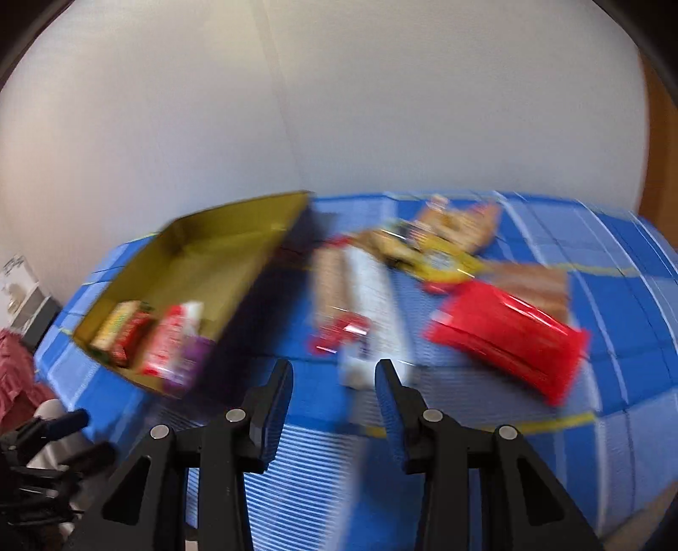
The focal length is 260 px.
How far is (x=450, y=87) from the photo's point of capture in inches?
10.31

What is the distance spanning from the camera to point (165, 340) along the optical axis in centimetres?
20.1

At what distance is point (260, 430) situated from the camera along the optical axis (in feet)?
0.231

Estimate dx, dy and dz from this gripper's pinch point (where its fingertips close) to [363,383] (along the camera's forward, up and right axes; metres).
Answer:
(0.034, -0.022, 0.019)

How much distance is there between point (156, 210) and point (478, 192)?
681 mm

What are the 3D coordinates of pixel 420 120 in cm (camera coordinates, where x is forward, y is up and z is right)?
(31.2, 26.2, 13.0)

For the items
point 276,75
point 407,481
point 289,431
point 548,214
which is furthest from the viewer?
point 276,75

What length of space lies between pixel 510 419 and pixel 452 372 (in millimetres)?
53

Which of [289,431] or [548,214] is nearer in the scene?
[289,431]

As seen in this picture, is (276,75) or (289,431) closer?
(289,431)

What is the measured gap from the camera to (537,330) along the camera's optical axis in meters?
0.136

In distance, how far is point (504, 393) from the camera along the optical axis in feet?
0.434

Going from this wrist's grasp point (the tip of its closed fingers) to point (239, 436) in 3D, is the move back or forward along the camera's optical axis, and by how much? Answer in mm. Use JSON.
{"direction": "back", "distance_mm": 60}

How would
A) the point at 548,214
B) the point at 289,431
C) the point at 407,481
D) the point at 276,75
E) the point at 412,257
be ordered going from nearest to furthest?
1. the point at 407,481
2. the point at 289,431
3. the point at 412,257
4. the point at 548,214
5. the point at 276,75

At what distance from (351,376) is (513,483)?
0.436ft

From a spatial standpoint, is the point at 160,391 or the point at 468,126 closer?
the point at 160,391

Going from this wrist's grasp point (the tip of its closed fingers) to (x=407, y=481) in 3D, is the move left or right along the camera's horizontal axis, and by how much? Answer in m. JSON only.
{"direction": "right", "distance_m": 0.040}

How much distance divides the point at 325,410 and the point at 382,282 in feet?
0.363

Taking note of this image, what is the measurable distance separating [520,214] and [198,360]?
15.12 inches

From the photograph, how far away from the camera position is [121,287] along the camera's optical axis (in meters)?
0.294

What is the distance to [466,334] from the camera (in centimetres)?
15.9

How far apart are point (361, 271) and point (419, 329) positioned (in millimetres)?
74

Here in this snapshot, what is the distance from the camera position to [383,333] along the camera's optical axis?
0.184 m

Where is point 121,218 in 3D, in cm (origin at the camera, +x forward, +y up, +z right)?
(53.8, 21.6, -60.4)

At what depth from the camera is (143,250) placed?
1.083 feet

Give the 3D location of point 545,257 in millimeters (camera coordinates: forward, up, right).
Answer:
(207, 40, 226)

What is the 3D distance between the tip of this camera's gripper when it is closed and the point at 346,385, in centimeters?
4.4
